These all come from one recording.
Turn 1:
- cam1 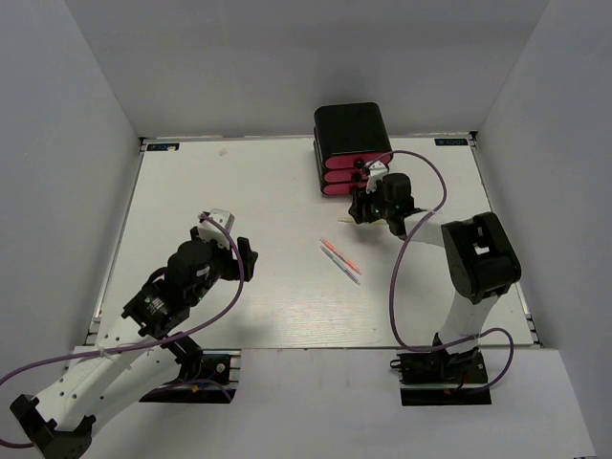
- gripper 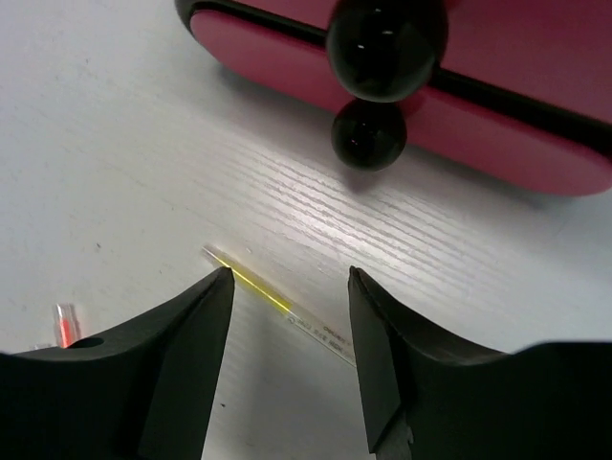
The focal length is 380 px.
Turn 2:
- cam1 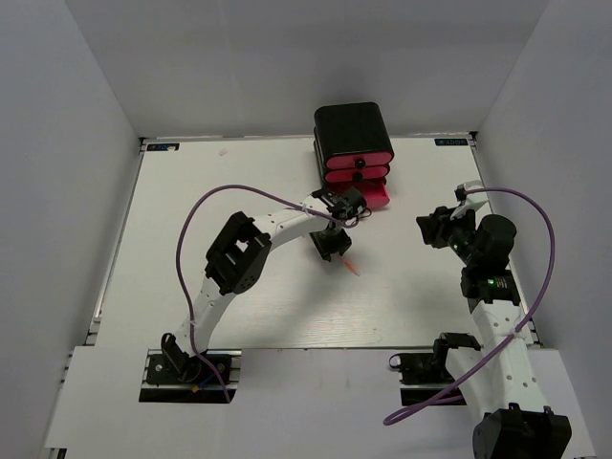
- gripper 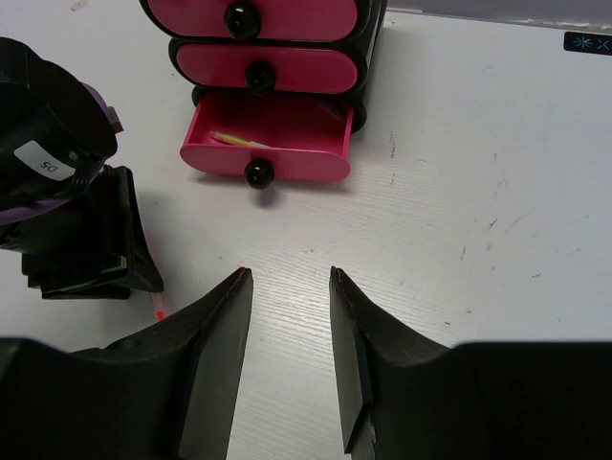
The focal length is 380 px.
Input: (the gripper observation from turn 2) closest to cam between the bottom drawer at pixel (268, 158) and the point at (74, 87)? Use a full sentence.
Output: Between the bottom drawer at pixel (268, 158) and the point at (74, 87), the one more in the foreground is the point at (74, 87).
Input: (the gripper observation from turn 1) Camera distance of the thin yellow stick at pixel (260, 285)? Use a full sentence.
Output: From the lens, the thin yellow stick at pixel (260, 285) is about 0.186 meters away.
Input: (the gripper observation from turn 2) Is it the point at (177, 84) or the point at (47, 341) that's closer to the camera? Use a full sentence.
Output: Comparing the point at (177, 84) and the point at (47, 341), the smaller distance from the camera belongs to the point at (47, 341).
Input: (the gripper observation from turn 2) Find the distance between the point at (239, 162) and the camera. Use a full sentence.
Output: The distance from the camera to the point at (239, 162) is 0.385 meters.
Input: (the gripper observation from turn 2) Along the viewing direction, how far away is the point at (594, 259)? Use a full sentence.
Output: The camera is separated from the point at (594, 259) by 0.334 meters.
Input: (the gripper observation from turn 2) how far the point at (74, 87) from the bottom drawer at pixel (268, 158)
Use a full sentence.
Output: The distance of the point at (74, 87) from the bottom drawer at pixel (268, 158) is about 0.192 meters.
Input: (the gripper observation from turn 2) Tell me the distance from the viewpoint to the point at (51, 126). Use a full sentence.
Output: The distance between the lens and the point at (51, 126) is 0.186 meters.
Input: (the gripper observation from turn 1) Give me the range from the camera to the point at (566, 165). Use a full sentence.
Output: Seen from the camera, the point at (566, 165) lies at a depth of 0.129 meters.
